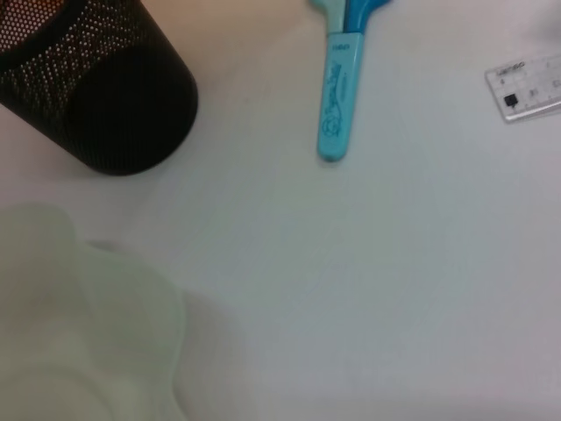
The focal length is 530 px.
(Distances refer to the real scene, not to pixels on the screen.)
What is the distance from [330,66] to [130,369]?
17.6cm

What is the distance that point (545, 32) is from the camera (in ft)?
0.83

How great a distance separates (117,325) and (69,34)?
0.403ft

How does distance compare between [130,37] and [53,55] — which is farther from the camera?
[130,37]

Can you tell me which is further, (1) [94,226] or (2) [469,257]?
(1) [94,226]

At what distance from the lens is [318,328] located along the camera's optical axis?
23.5 cm

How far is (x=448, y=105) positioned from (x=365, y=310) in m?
0.10

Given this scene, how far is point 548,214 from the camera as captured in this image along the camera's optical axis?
0.23 meters

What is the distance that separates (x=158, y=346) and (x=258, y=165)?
10.2 cm

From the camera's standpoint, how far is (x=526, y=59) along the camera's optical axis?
0.824ft

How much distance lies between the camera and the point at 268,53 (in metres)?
0.29

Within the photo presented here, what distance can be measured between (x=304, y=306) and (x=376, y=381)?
0.143 feet

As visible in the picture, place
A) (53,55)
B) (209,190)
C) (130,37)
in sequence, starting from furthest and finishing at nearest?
(209,190) > (130,37) > (53,55)

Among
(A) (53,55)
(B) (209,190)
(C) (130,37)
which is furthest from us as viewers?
(B) (209,190)

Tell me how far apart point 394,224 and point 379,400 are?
0.07m

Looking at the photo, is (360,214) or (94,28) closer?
(94,28)

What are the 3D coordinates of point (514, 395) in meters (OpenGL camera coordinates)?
(0.091, -0.070, -0.206)

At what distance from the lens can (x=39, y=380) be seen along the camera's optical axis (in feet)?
0.86

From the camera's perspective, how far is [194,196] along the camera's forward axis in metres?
0.28

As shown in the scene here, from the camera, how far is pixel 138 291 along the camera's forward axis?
0.21 m

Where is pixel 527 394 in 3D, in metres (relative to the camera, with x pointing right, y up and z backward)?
(0.096, -0.069, -0.204)

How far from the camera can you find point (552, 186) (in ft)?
0.75

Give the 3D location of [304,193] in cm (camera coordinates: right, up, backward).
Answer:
(1.5, 0.9, -25.9)
